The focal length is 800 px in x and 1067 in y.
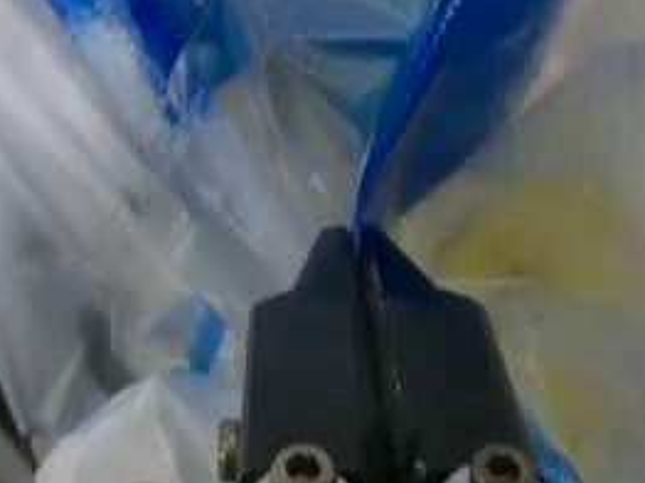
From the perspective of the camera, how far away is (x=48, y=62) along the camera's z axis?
16.0 centimetres

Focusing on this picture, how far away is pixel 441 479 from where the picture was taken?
9.5 cm

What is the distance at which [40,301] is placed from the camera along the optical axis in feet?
0.508

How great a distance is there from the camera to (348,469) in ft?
0.306

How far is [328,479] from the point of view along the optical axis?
0.088 metres

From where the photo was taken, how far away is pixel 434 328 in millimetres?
118

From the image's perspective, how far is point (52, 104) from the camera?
16.0 cm

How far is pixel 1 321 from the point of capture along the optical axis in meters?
0.150
